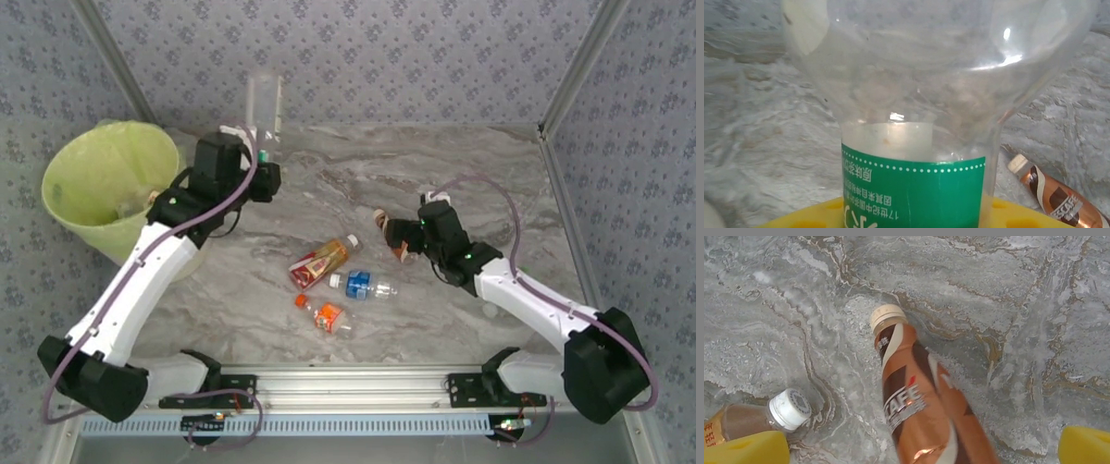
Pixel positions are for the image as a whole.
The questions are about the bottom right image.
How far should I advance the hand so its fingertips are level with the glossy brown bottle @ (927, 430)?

About 0.054 metres.

